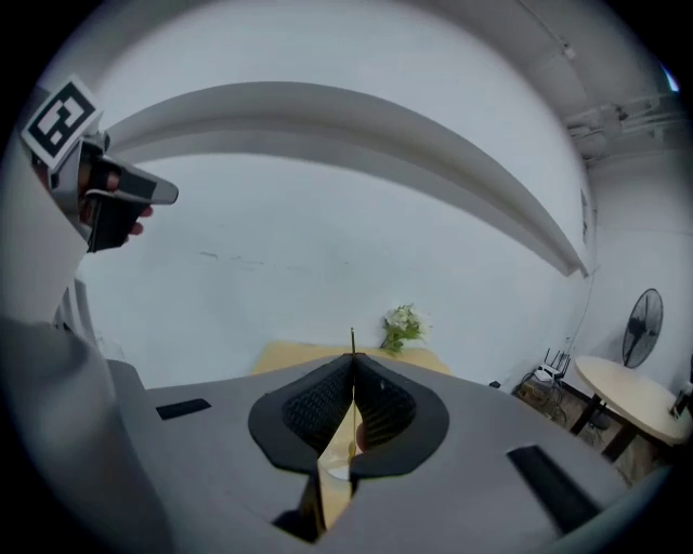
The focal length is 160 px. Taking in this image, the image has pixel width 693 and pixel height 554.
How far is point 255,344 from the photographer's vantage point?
49.8 centimetres

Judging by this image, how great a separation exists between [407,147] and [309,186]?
0.37 meters

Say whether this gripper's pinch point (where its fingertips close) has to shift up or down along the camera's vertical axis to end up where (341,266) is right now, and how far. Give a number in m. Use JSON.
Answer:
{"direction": "up", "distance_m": 0.078}

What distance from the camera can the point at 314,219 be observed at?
1.565ft

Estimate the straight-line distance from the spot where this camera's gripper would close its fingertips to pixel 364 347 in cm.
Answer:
51.1

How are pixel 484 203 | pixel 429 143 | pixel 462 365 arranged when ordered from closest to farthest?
1. pixel 429 143
2. pixel 484 203
3. pixel 462 365

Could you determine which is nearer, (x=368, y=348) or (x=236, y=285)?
(x=236, y=285)

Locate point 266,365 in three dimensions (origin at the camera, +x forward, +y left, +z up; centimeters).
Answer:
(38.1, 21.9, -24.3)

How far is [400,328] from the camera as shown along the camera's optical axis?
1.729ft

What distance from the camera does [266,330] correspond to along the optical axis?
19.70 inches

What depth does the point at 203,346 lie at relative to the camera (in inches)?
18.31

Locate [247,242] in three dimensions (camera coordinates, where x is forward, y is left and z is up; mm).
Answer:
(454, 312, 98)

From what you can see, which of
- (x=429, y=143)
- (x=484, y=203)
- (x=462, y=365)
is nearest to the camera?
(x=429, y=143)

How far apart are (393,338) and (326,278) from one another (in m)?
0.32

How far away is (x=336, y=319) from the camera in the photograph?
0.54 metres

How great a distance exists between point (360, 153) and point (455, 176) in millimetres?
392

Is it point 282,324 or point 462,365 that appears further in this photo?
point 462,365

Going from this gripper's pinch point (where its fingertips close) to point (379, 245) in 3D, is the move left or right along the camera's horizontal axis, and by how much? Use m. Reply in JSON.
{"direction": "right", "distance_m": 0.108}

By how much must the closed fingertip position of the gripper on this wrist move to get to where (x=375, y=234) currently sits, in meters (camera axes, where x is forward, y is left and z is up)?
(0.407, -0.093, 0.184)

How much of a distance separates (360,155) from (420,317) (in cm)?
57.7

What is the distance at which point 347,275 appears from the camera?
1.703ft

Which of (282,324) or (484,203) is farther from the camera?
(484,203)

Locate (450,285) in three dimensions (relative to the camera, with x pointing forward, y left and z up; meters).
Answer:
(0.590, -0.408, -0.041)

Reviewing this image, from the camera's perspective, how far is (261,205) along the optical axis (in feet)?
1.46

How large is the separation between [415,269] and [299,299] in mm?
406

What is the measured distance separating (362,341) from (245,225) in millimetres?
549

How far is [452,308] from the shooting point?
1.996 feet
